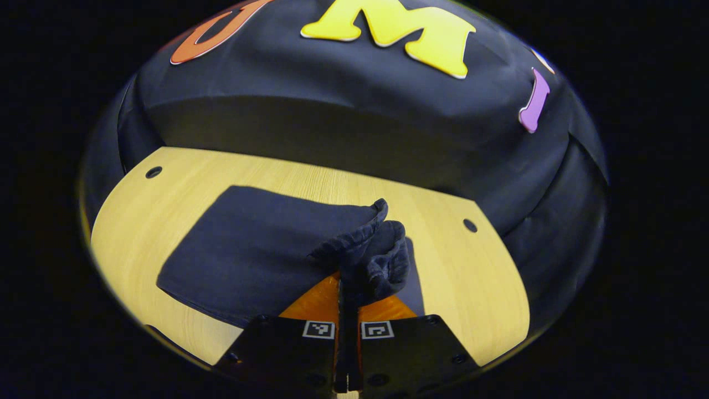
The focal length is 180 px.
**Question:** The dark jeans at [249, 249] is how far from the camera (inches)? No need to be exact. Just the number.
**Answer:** 7

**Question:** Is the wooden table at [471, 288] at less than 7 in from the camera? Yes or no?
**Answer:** no

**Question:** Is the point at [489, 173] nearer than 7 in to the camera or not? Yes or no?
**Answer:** no

